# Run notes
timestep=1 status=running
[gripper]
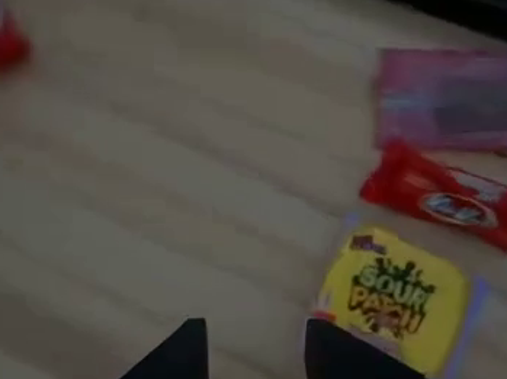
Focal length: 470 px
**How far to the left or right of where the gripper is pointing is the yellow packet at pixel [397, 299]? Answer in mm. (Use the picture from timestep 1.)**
Right 79 mm

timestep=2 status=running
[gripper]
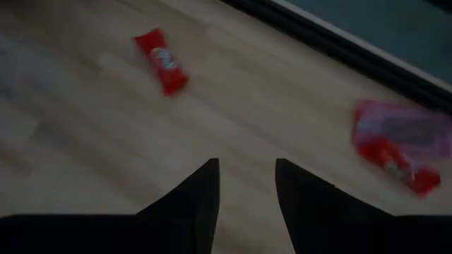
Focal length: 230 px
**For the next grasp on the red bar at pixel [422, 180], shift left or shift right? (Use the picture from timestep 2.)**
Right

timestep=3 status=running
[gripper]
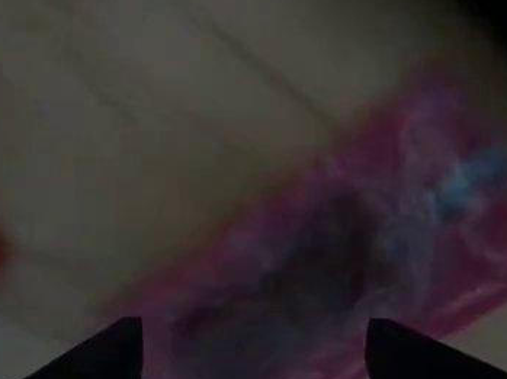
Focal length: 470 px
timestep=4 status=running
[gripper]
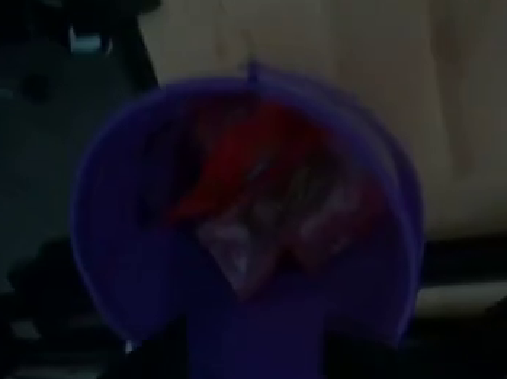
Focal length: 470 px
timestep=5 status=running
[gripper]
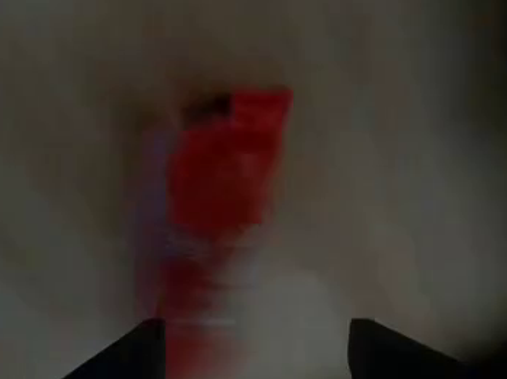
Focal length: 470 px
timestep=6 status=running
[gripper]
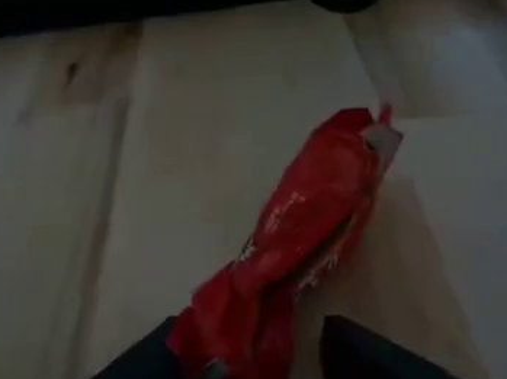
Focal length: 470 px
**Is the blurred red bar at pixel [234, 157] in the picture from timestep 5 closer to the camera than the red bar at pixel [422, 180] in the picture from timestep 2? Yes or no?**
Yes

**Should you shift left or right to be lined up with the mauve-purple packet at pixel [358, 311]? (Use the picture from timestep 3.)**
Right

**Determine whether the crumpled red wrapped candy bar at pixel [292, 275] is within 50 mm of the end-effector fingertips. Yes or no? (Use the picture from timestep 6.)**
Yes

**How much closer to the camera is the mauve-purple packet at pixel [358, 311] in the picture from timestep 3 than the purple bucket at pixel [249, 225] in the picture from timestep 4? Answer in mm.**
135 mm

